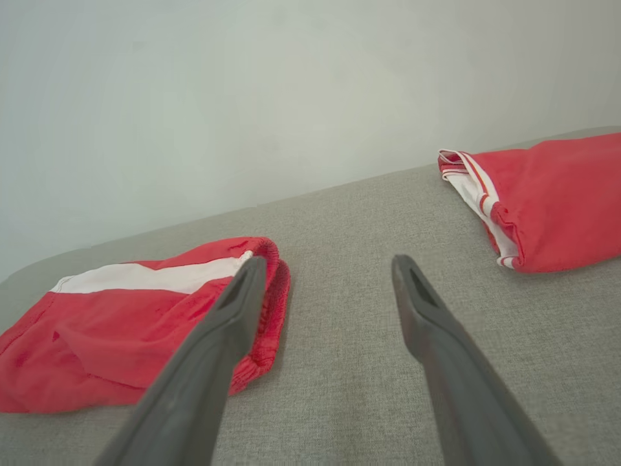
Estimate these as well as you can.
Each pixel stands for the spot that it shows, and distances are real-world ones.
The distance from point x=382, y=195 to point x=223, y=244 is nineteen centimetres.
Taking depth into account, point x=286, y=115 and point x=478, y=443 are fifty-seven centimetres apart.
The distance between the lens and point x=223, y=244 is twenty-nine centimetres.
The camera is separated from point x=382, y=195 by thirty-seven centimetres.
Of point x=478, y=443 and point x=447, y=90, the camera is closer to point x=478, y=443.
Of point x=310, y=272 and point x=286, y=115, the one sitting further away is point x=286, y=115.
The distance from the camera to point x=156, y=24 is fifty-two centimetres.
